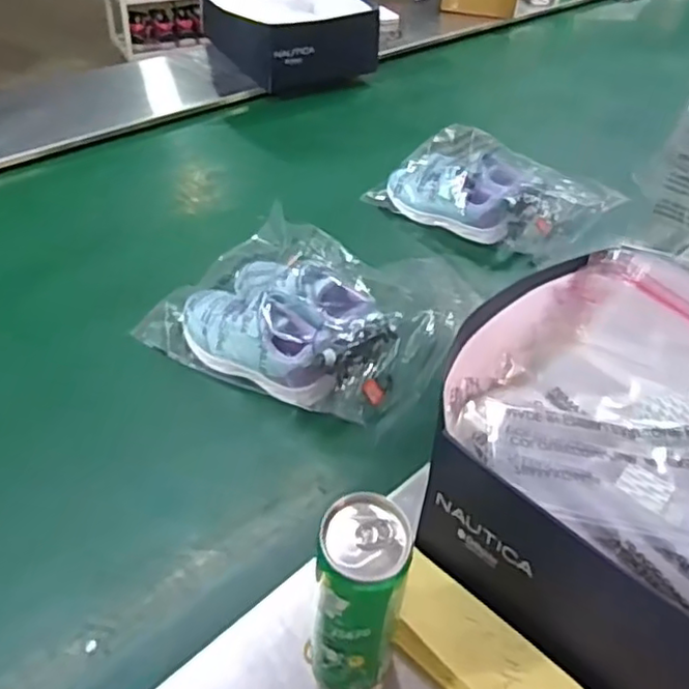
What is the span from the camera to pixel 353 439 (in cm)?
68.7

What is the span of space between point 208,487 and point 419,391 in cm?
20.8

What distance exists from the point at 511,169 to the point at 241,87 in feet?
1.881

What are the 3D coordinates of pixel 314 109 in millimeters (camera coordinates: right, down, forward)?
(-53, -442, 1173)

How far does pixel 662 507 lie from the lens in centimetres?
55.0

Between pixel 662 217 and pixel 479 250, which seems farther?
pixel 479 250

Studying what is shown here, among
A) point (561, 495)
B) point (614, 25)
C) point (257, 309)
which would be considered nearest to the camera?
point (561, 495)

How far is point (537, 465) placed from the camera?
560mm

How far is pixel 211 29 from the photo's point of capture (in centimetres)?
126.5

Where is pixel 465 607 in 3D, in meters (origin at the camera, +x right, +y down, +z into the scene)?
(0.090, 0.181, 0.529)

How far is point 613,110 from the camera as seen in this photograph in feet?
3.769

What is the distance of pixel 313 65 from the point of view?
1.158 m

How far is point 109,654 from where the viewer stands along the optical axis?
1.801 ft

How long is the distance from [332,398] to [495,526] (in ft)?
0.769

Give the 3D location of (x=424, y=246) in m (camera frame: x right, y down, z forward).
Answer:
(0.110, -0.140, 0.884)

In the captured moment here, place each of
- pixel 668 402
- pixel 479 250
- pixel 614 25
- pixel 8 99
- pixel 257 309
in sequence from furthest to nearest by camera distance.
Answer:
pixel 614 25 → pixel 8 99 → pixel 479 250 → pixel 257 309 → pixel 668 402

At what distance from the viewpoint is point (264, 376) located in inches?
27.91

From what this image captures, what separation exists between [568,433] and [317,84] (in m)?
0.861

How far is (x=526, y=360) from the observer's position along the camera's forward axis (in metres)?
0.660

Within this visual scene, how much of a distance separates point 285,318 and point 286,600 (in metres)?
0.264

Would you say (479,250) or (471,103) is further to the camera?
(471,103)

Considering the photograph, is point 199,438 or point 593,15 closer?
point 199,438

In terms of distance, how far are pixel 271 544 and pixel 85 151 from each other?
0.699 metres
